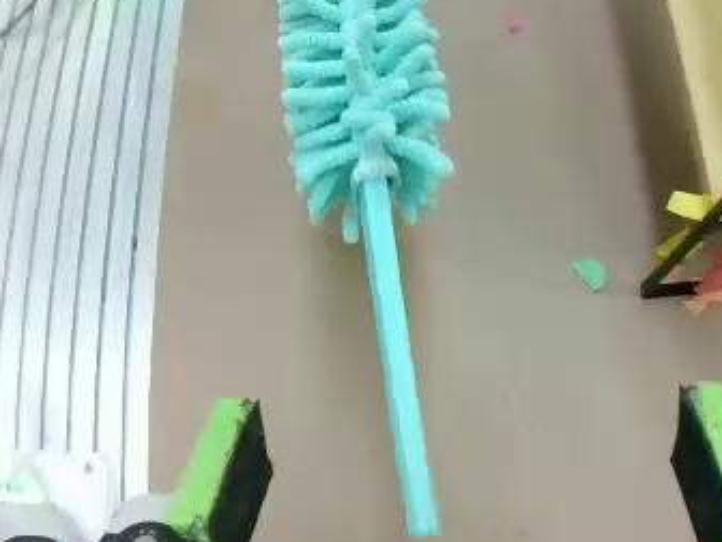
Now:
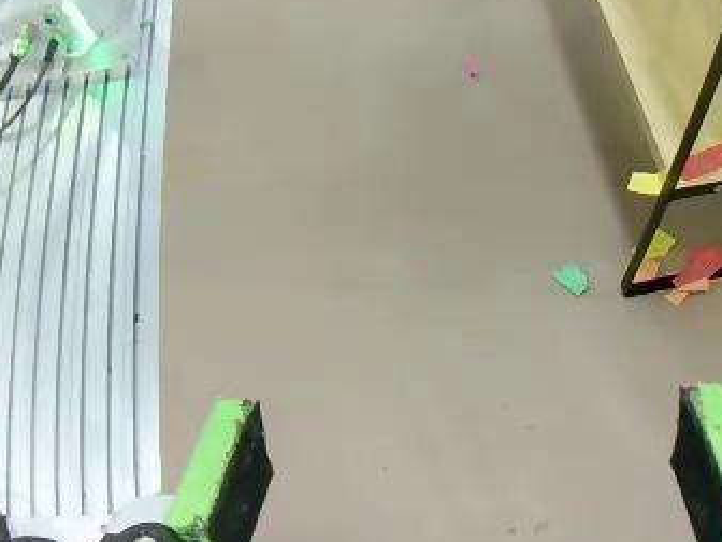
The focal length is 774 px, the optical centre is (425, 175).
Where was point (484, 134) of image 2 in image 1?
[518, 98]
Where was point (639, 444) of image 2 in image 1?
[635, 455]
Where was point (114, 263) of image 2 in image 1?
[117, 182]
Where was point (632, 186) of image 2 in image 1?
[673, 205]
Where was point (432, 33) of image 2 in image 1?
out of view
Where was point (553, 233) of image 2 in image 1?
[578, 218]
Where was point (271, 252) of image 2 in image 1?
[280, 206]
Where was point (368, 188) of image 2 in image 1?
hidden
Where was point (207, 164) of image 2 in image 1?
[220, 99]
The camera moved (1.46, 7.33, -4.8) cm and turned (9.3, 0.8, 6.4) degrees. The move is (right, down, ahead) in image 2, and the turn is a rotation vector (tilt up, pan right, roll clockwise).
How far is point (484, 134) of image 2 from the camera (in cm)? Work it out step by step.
In image 1: (518, 98)
Lens distortion: small
With the camera's turn undone = (518, 98) rotated by (-9.3, -0.8, -6.4) degrees = (505, 214)
Parallax in y = 214 - 134 = 80 px
Pixels from centre = 214 - 175 = 39 px
Depth = (focal length * move down - pixels from centre * move ahead) / parallax = (774 * 7.33 - 39 * (-4.8)) / 80 = (5673.42 - (-187.2)) / 80 = 5860.62 / 80 = 73.3 cm
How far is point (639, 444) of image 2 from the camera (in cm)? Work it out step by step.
In image 1: (635, 455)
Lens distortion: too large to triangulate
Depth by eye: about 56.3 cm
